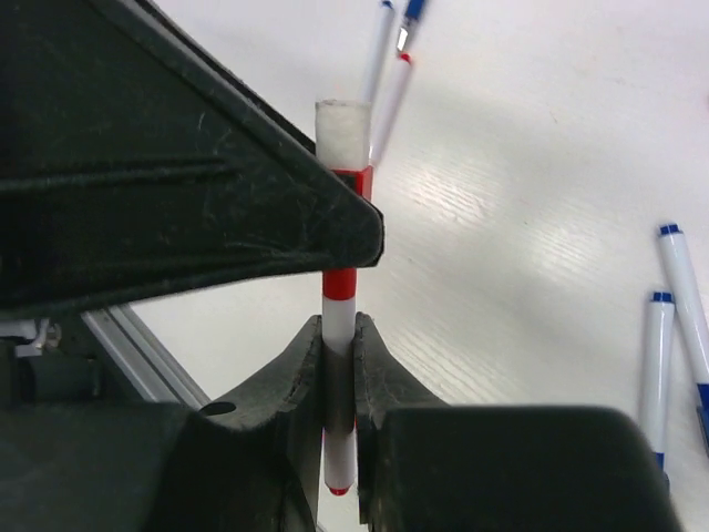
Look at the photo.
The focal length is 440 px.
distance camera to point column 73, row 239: 3.2 inches.
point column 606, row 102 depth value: 8.7 inches.
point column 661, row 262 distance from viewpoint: 8.0 inches.
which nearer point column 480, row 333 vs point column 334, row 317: Point column 334, row 317.
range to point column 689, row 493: 7.5 inches.
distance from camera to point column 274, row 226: 3.7 inches.
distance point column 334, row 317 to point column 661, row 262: 6.8 inches.
